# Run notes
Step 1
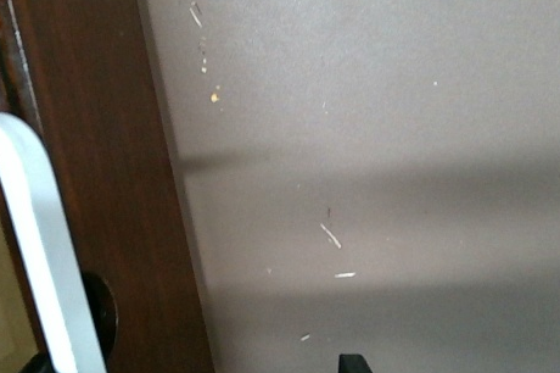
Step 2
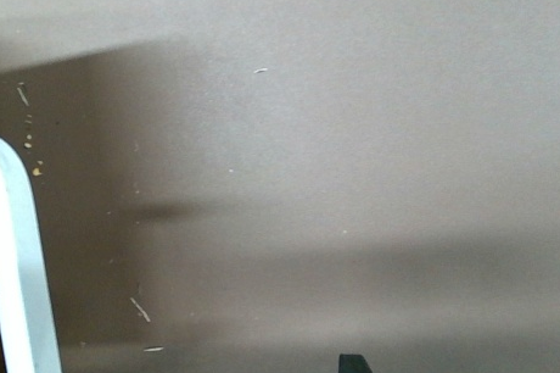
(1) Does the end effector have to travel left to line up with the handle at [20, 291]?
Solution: yep
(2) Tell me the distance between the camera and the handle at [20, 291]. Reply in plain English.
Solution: 115 mm, roughly.
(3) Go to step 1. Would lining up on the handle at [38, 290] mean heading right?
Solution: nope
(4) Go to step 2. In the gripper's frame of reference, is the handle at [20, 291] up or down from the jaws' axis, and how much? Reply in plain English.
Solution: I'd say 41 mm up.
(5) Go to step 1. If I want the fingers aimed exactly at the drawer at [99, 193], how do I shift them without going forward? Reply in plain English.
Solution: Go 45 mm left and 56 mm up.
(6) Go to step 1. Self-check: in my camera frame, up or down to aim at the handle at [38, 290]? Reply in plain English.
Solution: Up, as the camera sees it.
